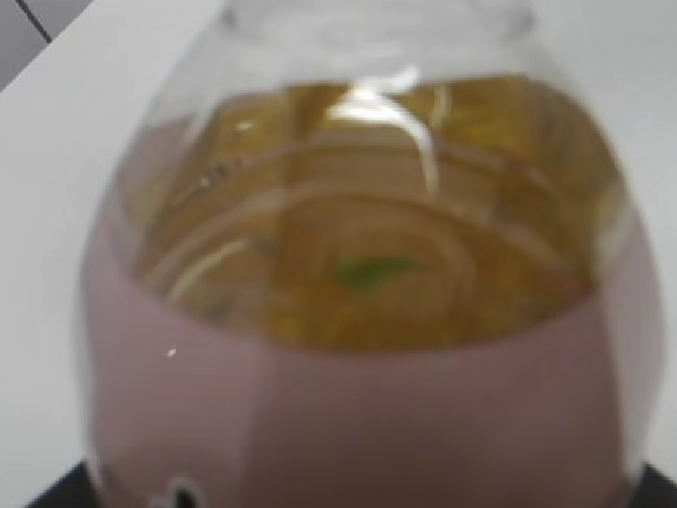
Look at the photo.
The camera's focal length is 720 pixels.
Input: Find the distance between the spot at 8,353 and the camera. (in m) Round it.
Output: Approximately 0.31 m
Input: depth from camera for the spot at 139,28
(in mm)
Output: Approximately 441 mm
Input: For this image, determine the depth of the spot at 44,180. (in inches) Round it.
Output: Approximately 15 in
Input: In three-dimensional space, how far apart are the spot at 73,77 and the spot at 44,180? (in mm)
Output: Approximately 87 mm
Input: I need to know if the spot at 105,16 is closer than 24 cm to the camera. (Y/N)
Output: N
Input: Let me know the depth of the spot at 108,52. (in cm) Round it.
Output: Approximately 44 cm
